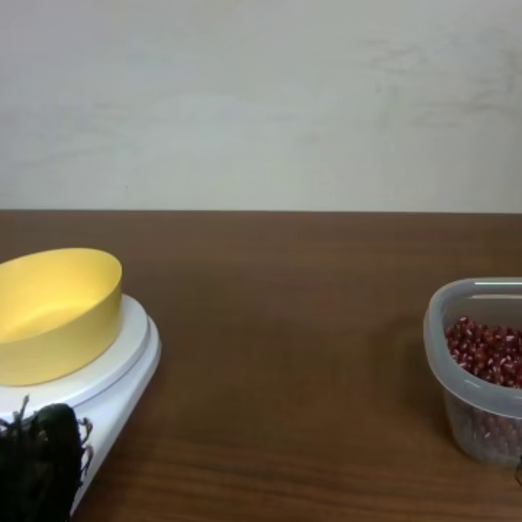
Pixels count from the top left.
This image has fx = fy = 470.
(1) Which horizontal direction must the yellow bowl near (32, 313) itself travel to be centred in the picture?
[a] right
[b] left
Solution: a
(2) quick check: gripper to the left of the white scale near (125, 369)?
[a] Yes
[b] No
Solution: b
(3) Is 10 inches forward too short, in the sense that the gripper's fingertips would stop short of the white scale near (125, 369)?
[a] Yes
[b] No
Solution: b
